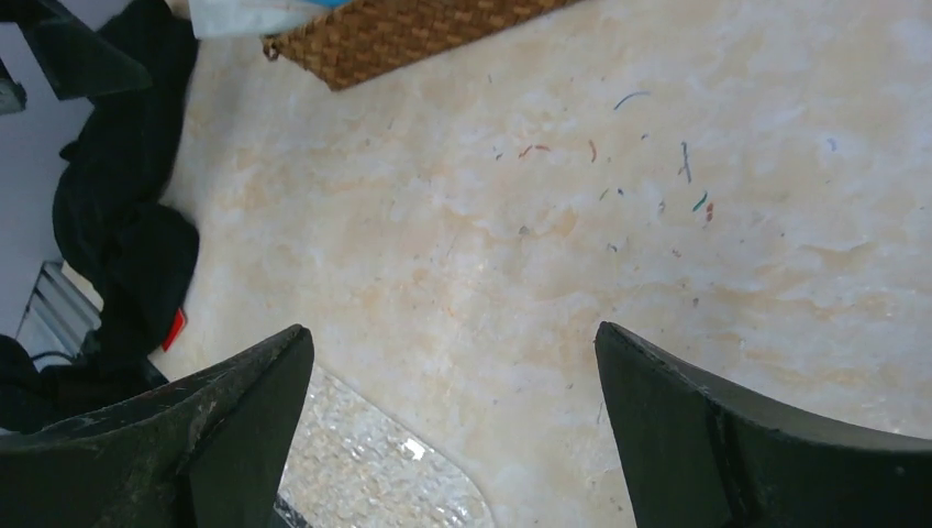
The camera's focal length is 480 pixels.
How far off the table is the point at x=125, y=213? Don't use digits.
Thirty-nine millimetres.
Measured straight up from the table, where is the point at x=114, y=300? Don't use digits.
Twenty-five millimetres.
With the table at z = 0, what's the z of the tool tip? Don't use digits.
One hundred fifty-one millimetres.
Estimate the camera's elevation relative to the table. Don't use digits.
Two hundred eighty millimetres.
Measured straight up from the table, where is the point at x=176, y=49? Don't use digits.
Twenty-one millimetres.
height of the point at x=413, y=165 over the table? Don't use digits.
Zero millimetres.
